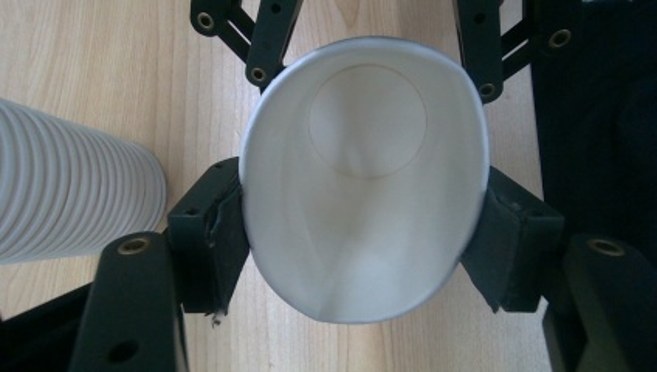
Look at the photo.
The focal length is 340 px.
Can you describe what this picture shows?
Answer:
A black gripper holds an empty white paper cup, seen from above, with a stack of similar cups lying to the left.
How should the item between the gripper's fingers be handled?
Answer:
Gently, so it isn't crushed
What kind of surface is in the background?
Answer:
Light wood-grain surface
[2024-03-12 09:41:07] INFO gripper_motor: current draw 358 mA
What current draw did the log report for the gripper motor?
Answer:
The log reported a current draw of 358 mA.
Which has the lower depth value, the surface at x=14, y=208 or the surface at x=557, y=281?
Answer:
the surface at x=557, y=281
